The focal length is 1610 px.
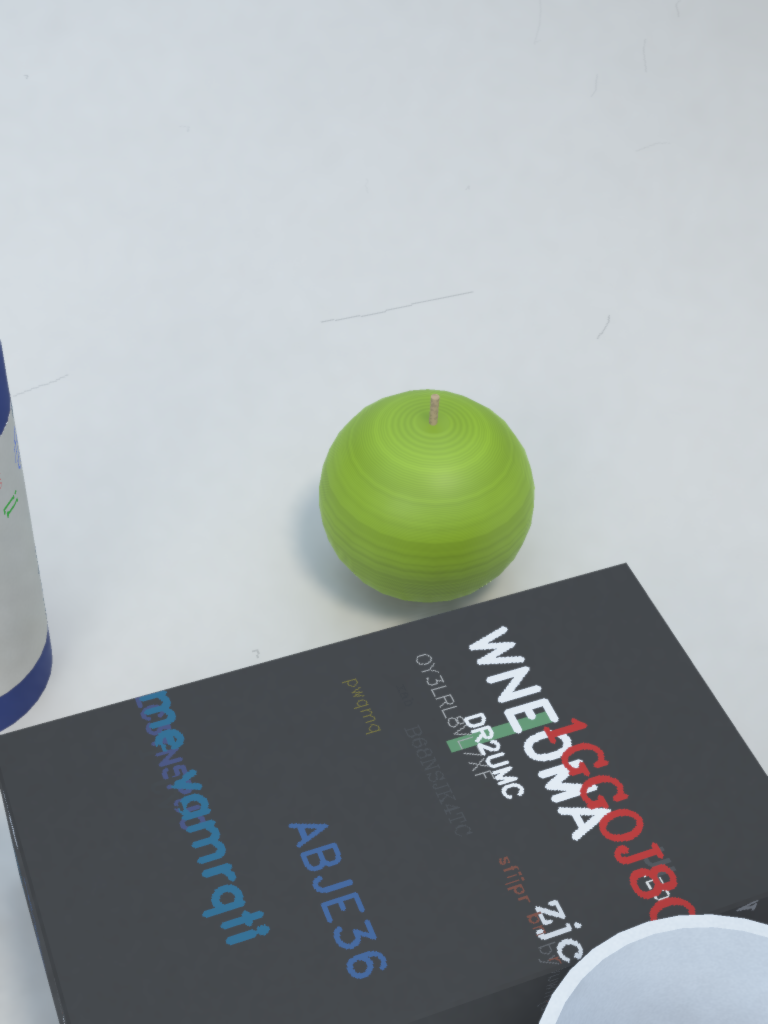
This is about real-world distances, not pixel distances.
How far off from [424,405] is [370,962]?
0.605 ft

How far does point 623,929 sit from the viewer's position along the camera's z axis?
35.7cm

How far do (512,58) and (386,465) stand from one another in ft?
1.109

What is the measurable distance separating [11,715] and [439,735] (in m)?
0.140

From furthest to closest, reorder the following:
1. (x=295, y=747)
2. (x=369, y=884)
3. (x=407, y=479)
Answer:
(x=407, y=479)
(x=295, y=747)
(x=369, y=884)

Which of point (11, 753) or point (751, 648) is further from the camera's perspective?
point (751, 648)

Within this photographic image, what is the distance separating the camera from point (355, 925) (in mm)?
355

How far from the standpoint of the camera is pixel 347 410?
56.6 cm

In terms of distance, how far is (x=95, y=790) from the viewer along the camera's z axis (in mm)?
377

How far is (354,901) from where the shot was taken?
35.9 cm

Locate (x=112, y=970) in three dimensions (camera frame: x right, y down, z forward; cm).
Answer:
(-5.8, 9.8, 34.5)

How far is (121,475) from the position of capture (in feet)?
1.768

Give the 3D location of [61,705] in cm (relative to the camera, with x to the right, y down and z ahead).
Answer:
(-9.4, 5.7, 47.2)

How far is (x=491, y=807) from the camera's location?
378 mm

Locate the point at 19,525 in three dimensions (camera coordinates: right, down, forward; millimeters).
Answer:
(-97, 4, 427)

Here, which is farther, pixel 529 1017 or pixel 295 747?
pixel 295 747

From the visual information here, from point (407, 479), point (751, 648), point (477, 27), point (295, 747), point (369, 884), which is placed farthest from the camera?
point (477, 27)

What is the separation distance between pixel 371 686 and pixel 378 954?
74mm

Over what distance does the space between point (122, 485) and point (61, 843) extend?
7.46 inches

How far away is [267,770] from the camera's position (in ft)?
1.256

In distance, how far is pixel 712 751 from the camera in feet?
1.288

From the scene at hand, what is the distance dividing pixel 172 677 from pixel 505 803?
13.8cm

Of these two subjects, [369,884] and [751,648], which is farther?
[751,648]
